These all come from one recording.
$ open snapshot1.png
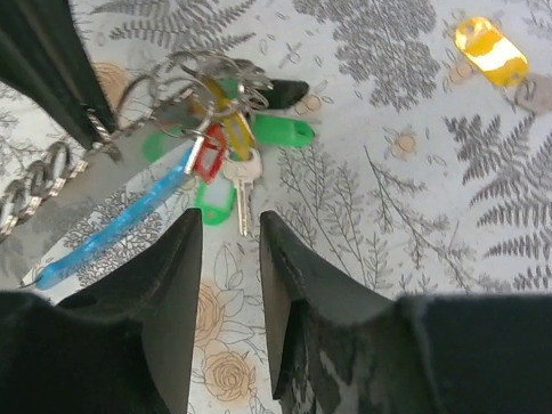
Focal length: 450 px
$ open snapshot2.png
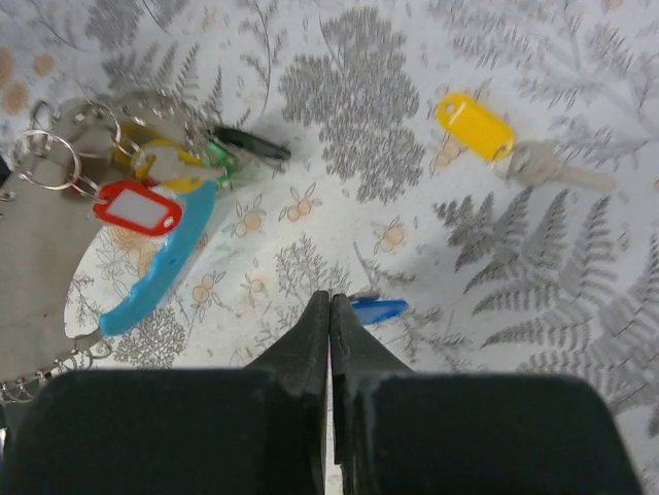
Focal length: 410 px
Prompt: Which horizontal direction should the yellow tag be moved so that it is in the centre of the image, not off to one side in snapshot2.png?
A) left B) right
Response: A

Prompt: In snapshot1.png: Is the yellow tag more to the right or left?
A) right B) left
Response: A

